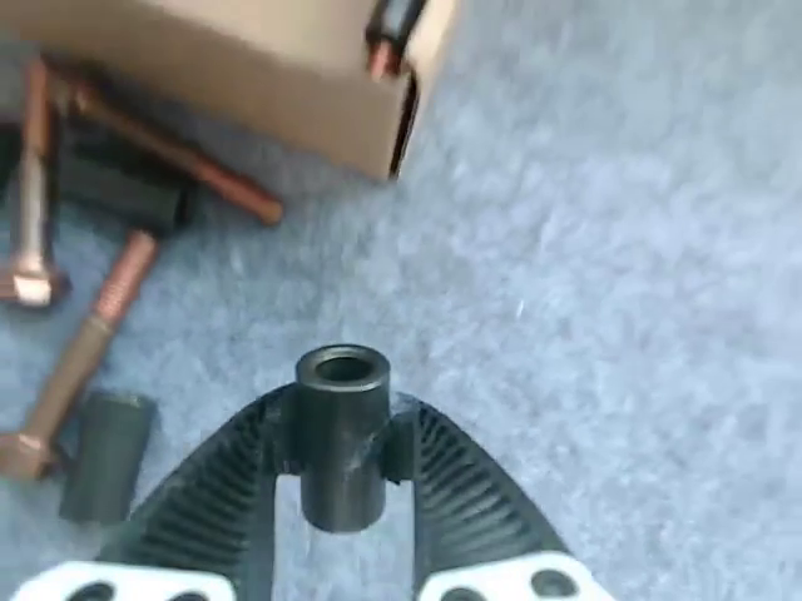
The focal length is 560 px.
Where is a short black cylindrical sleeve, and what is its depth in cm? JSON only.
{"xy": [341, 432], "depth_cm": 10.3}
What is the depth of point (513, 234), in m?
0.171
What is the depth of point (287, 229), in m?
0.168
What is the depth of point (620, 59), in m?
0.182
